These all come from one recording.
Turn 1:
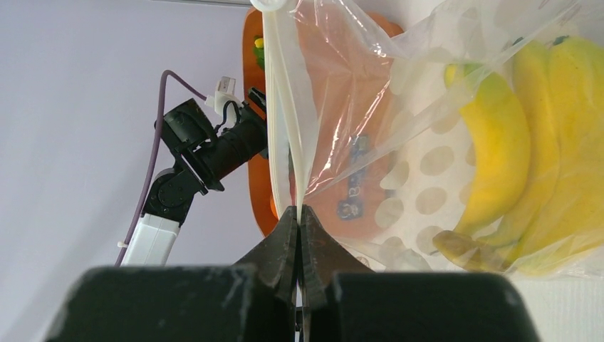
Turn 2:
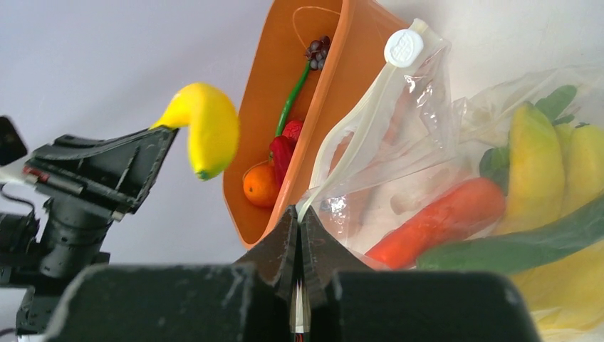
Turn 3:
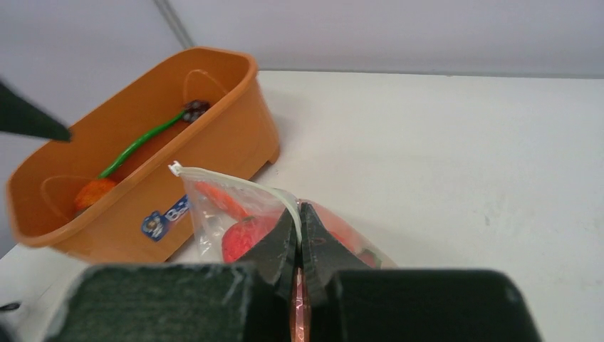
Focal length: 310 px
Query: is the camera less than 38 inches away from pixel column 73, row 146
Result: yep
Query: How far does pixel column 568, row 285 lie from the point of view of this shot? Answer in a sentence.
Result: I'd say 11.8 inches.
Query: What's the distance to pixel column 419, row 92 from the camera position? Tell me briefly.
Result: Roughly 21.9 inches from the viewpoint.
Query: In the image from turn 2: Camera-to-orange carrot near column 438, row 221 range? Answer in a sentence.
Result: The orange carrot near column 438, row 221 sits about 10.3 inches away.
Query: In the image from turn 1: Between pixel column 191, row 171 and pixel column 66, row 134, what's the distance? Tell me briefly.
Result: Around 19.0 inches, point to point.
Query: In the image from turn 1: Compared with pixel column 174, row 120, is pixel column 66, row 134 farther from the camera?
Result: yep
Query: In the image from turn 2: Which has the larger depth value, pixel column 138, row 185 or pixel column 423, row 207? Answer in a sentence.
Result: Pixel column 138, row 185 is the more distant one.
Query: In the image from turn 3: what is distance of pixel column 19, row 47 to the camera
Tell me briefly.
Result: Looks like 24.3 inches.
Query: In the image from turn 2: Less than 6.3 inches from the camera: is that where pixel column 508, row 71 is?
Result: nope
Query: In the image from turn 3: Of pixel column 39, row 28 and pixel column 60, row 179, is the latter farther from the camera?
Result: nope
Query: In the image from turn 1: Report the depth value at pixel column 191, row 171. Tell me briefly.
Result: Somewhere near 16.6 inches.
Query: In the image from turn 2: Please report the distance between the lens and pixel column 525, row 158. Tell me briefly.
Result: 11.1 inches or so.
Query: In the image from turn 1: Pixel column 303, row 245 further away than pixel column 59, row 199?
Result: nope
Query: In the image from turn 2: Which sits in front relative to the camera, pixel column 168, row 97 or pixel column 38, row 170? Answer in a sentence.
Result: The nearer one is pixel column 38, row 170.
